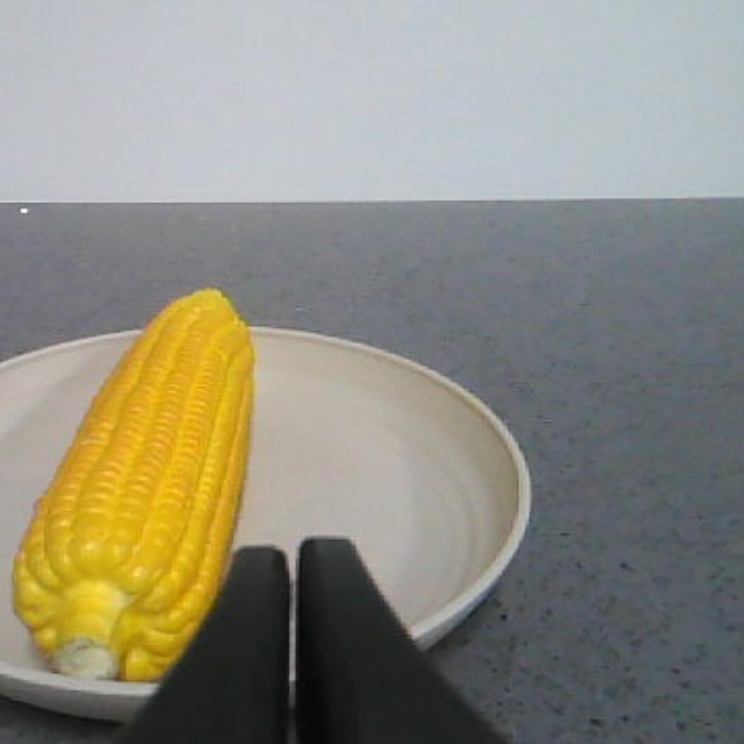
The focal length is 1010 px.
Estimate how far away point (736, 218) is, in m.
0.581
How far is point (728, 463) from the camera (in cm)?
33.9
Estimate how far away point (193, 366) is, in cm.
30.9
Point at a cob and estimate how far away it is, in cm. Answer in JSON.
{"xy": [120, 561], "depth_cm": 23.0}
